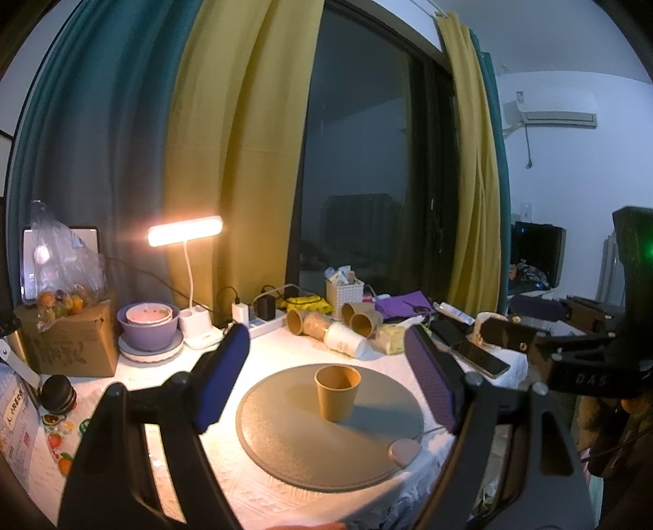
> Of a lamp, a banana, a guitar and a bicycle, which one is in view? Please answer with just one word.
Lamp
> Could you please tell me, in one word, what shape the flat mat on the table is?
Round
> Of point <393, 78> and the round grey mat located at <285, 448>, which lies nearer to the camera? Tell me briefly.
The round grey mat located at <285, 448> is nearer the lens.
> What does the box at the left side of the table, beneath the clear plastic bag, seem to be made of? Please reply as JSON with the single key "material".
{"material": "cardboard"}
